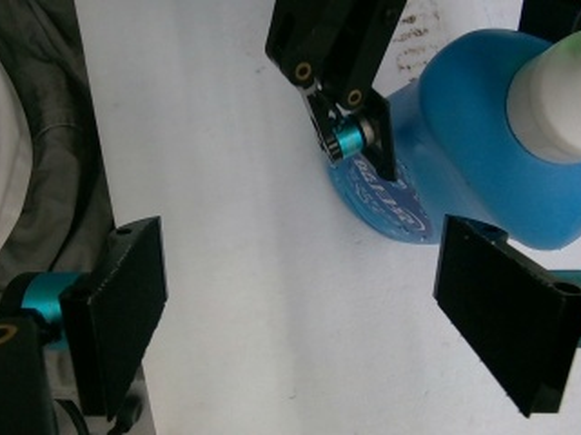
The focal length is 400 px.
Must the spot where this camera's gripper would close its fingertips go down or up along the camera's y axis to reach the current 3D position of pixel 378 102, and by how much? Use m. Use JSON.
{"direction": "up", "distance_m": 0.051}

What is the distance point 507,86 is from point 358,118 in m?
0.048

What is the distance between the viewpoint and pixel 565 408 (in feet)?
0.976

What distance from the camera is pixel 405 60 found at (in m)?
0.298

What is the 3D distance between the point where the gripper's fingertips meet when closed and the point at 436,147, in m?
0.073

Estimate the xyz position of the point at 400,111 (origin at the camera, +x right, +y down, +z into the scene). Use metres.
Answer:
(0.045, -0.044, 0.169)

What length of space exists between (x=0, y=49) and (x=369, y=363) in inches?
15.26

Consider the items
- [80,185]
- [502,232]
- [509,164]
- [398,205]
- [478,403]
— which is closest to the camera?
[502,232]

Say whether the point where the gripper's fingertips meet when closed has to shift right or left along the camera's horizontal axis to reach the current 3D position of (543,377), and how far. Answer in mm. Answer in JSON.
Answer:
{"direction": "right", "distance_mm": 45}

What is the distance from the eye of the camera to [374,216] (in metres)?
0.253

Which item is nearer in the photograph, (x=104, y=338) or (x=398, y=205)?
(x=104, y=338)

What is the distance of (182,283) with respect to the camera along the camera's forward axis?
27.3 centimetres

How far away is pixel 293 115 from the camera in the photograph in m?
0.287

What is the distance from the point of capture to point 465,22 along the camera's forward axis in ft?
0.999

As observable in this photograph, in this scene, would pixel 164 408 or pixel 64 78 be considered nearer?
pixel 164 408

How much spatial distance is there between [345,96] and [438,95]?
0.109 ft

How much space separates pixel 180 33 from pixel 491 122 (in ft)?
0.763

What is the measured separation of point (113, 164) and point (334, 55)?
0.200 meters

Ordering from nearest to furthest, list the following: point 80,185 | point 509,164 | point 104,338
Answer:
1. point 104,338
2. point 509,164
3. point 80,185

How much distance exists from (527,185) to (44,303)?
144 mm

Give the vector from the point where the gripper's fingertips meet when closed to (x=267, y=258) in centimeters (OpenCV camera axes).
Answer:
(-1.6, 2.1, 16.7)

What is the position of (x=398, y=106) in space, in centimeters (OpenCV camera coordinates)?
(4.5, -4.7, 17.1)

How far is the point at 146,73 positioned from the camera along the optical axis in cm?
27.9

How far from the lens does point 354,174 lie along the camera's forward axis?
0.241 m

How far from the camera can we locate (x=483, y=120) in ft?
0.443

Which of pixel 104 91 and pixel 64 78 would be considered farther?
pixel 64 78

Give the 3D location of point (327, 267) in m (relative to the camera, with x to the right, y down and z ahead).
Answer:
(0.026, 0.036, 0.284)
